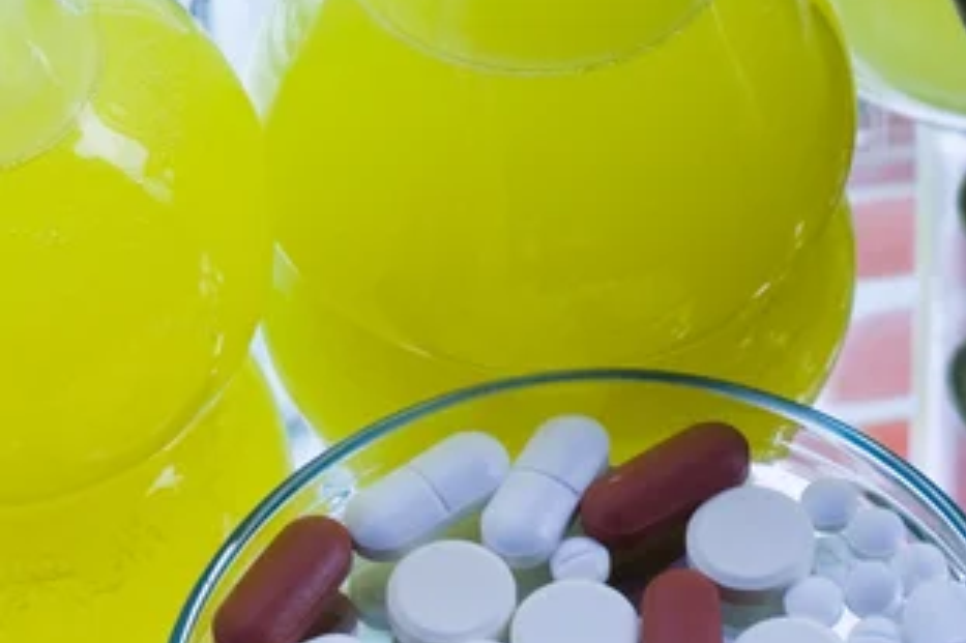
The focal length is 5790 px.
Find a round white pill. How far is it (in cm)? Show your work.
Position in the image: (448, 597)
Opposite edges: (389, 616), (514, 579)
Size in the image = √((514 − 389)² + (616 − 579)²) = 130 px
Physical size ≈ 1.4 cm
Depth = focal length × physical size / size in the image = 5790 × 1.4 / 130 = 62.4 cm
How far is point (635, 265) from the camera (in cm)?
65.4
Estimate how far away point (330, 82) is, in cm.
66.2
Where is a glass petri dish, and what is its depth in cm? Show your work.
Position in the image: (628, 427)
Opposite edges: (206, 570), (958, 507)
Size in the image = √((958 − 206)² + (570 − 507)²) = 755 px
Physical size ≈ 8.6 cm
Depth = focal length × physical size / size in the image = 5790 × 8.6 / 755 = 66.0 cm
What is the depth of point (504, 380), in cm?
65.6
